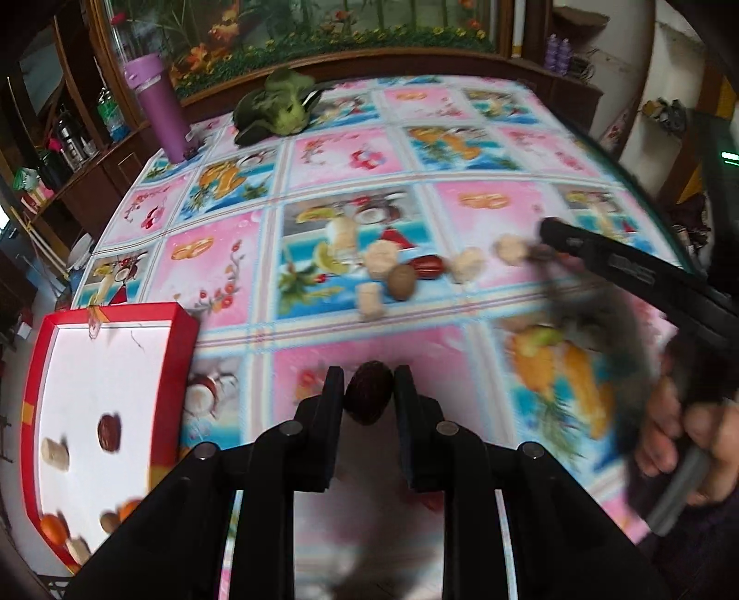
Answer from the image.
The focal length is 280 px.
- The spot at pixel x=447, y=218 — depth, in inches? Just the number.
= 8.7
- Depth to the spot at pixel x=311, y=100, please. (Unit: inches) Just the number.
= 12.7
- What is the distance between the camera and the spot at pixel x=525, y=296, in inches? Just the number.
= 7.0
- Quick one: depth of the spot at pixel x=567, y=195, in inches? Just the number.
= 9.3
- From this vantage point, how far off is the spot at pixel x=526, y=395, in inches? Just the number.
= 5.6
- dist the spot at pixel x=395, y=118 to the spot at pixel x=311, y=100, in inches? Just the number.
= 4.9
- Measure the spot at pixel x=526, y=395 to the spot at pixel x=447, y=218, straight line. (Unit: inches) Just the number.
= 5.9
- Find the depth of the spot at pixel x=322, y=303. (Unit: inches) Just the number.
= 7.5
